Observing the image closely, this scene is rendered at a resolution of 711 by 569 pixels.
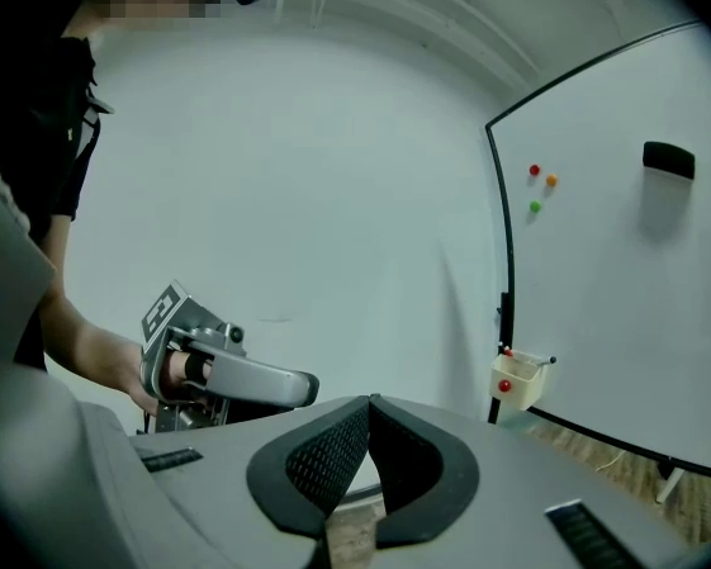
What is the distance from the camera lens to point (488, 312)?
3.269 feet

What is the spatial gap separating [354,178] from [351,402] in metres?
0.876

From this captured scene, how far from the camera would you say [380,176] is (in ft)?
2.714

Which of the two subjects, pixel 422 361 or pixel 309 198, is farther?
pixel 422 361

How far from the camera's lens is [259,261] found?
2.213ft

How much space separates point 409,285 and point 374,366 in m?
0.393

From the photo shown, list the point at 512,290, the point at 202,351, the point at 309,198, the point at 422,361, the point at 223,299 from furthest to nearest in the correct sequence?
the point at 422,361 > the point at 309,198 > the point at 223,299 > the point at 512,290 > the point at 202,351

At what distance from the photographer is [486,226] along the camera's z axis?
1.020m

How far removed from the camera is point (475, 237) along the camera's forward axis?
98.5 centimetres

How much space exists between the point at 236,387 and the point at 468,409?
134.7 centimetres

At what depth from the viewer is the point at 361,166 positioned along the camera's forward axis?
2.636 ft

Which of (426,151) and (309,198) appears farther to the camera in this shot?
(426,151)

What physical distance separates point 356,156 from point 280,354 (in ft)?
2.952

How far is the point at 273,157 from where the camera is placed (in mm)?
698

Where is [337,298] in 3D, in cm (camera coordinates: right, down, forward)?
(-7.0, 5.4, 74.9)

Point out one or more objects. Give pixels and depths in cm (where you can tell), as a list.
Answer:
- small cream holder box [518,382]: 31.2 cm
- eraser [667,161]
- whiteboard marker [540,359]: 33.3 cm

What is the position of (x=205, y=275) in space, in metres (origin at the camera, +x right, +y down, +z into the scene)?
(-0.547, -0.039, 0.616)

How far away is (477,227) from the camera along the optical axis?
995mm
